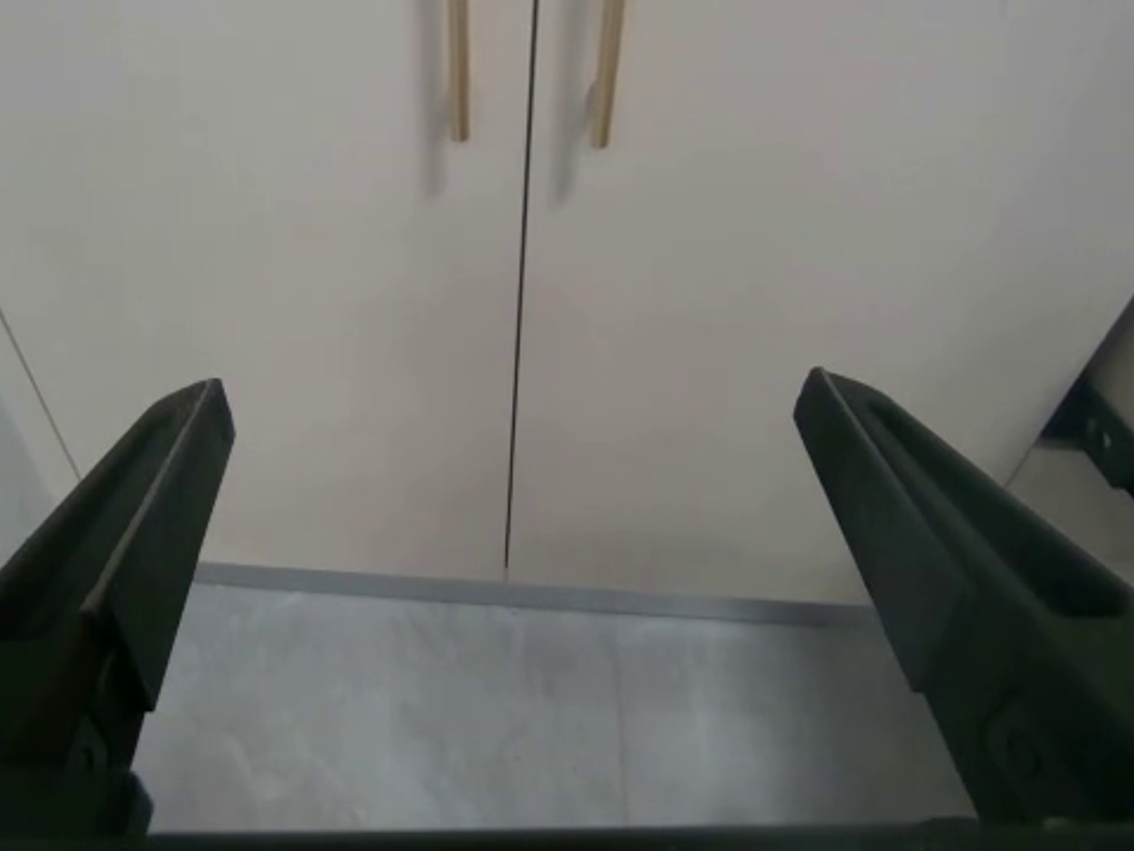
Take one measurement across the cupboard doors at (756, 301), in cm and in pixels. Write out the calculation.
Physical size ≈ 37.8 cm
Endpoints: (528, 301), (1125, 301)
Size in the image = 1125 - 528 = 597 px
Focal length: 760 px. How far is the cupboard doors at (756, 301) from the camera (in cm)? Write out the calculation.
Depth = focal length × physical size / size in the image = 760 × 37.8 / 597 = 48.1 cm
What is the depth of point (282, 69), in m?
0.43
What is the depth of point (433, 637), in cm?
80.8
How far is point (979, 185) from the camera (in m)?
0.43
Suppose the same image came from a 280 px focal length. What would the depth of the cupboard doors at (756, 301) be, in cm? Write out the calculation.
Depth = focal length × physical size / size in the image = 280 × 37.8 / 597 = 17.7 cm
